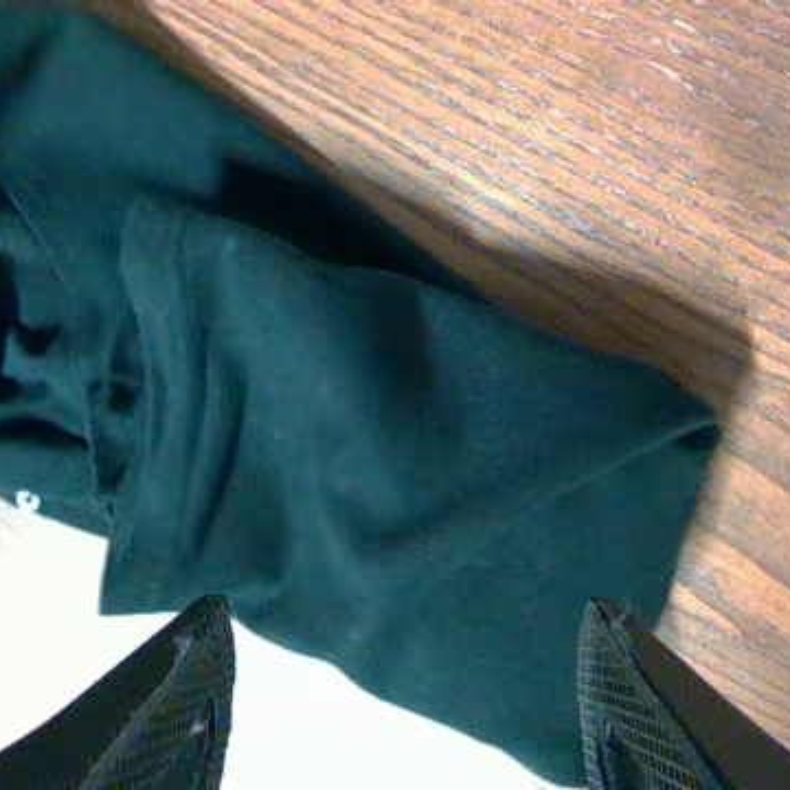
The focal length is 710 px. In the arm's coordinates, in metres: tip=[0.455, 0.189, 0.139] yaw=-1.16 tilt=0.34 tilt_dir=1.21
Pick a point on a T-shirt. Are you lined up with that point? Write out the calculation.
T-shirt: pixel (60, 299)
Where the gripper would land: (512, 429)
Error right in the picture: about -0.164 m
Error up in the picture: about 0.036 m
Picture right, in the arm's axes = (cos(yaw), sin(yaw)) = (cos(-1.16), sin(-1.16)) = (0.399, -0.917)
Picture up, in the arm's axes = (-sin(yaw), cos(yaw)) = (0.917, 0.399)
Move = error right * picture right + error up * picture up = -0.164 * (0.399, -0.917) + 0.036 * (0.917, 0.399) = (-0.032, 0.165) m
New position = tip + move = (0.455, 0.189) + (-0.032, 0.165) = (0.423, 0.354) m
Distance to move = sqrt((-0.032)^2 + 0.165^2) = 0.168 m
Lined up (within 0.02 m)? 0.168 >= 0.02, so no
